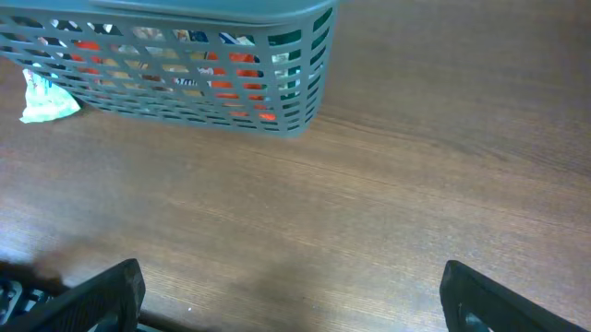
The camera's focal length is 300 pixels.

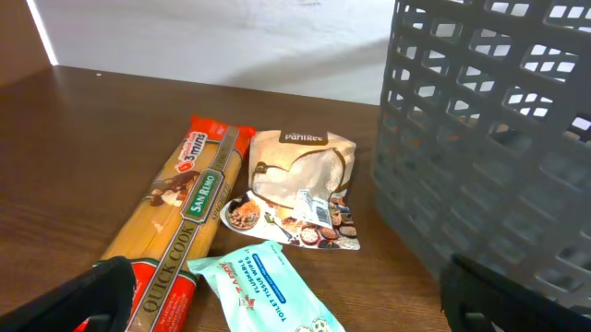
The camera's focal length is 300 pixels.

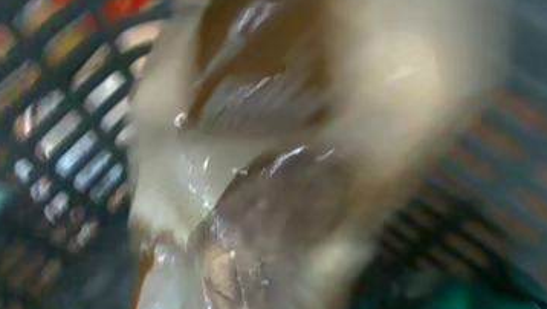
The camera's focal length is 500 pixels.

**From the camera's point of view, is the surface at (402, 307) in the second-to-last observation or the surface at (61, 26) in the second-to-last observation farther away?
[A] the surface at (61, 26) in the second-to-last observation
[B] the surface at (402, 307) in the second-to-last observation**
[A] the surface at (61, 26) in the second-to-last observation

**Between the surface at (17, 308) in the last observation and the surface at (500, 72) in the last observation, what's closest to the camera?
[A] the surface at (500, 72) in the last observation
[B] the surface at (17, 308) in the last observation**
[A] the surface at (500, 72) in the last observation

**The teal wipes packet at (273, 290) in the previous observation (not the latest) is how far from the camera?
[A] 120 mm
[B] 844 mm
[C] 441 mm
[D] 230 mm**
[D] 230 mm

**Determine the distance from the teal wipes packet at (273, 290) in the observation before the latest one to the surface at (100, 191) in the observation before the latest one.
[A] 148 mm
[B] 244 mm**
[B] 244 mm

